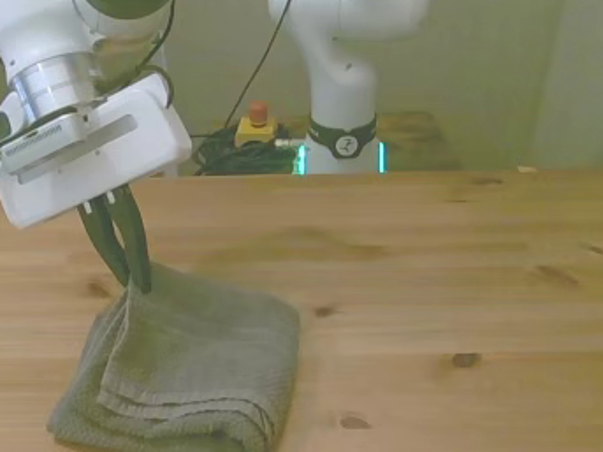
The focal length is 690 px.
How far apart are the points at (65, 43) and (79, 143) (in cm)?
9.1
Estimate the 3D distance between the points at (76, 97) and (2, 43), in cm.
8.5
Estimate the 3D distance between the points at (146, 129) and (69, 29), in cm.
12.2
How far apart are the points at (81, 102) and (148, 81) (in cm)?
6.3
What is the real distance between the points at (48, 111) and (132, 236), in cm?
13.7
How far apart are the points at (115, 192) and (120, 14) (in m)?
0.159
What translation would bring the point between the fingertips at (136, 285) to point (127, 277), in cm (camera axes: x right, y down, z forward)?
-0.8, -0.9, -0.5
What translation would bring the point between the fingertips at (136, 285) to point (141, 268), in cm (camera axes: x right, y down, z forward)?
0.6, -1.7, -0.5
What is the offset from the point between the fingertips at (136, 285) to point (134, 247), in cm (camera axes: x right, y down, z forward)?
0.0, -3.8, -1.1
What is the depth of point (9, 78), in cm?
63.2
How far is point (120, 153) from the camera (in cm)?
62.7
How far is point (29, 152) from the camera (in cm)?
65.7
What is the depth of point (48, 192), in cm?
66.0
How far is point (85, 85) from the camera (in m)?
0.626
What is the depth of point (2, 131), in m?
0.648
